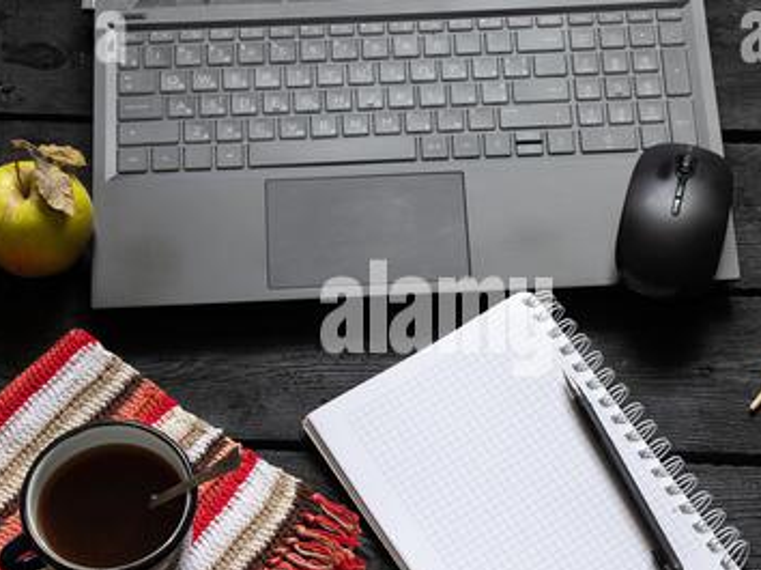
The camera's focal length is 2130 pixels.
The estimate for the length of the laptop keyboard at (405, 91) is 31.2 centimetres.
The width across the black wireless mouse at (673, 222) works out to 5.4 centimetres.
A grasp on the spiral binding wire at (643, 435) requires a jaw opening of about 1.6 centimetres.
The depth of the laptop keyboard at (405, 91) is 115.9 centimetres.
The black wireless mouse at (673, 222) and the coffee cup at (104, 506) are 32.6 centimetres apart.
